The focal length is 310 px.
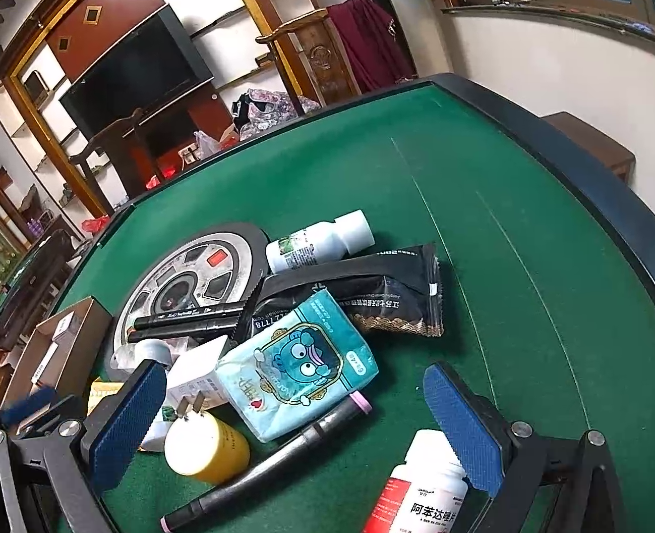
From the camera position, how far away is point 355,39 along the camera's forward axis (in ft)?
2.883

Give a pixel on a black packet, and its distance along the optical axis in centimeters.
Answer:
(361, 291), 16.9 centimeters

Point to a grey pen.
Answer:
[265, 463]

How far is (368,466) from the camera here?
131 millimetres

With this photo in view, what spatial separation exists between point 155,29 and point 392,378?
235.2cm

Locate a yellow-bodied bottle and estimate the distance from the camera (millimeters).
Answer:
(206, 448), 131 millimeters

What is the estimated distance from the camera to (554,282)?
0.159 m

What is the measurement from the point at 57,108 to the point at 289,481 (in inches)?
123.55

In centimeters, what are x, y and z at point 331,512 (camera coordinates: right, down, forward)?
(0.6, 12.1, 11.8)

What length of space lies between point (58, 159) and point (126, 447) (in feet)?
10.488

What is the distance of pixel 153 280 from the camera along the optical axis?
1.123ft

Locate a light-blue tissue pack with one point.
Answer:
(301, 372)

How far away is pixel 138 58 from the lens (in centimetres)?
149.4

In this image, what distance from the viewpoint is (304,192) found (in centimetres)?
34.9

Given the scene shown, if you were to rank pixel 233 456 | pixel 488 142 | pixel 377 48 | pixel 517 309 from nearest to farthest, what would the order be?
1. pixel 233 456
2. pixel 517 309
3. pixel 488 142
4. pixel 377 48

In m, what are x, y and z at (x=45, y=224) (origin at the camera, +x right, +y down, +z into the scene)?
(-2.970, -0.472, 2.257)

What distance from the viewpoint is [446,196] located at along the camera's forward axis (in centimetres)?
25.5

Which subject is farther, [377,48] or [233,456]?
[377,48]

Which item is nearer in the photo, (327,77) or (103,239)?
(103,239)

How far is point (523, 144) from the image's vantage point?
0.262 meters

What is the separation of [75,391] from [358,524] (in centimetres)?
30.2

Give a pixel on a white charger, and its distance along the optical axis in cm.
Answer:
(193,380), 15.7 cm

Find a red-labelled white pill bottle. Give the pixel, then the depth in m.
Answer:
(416, 504), 0.085 m
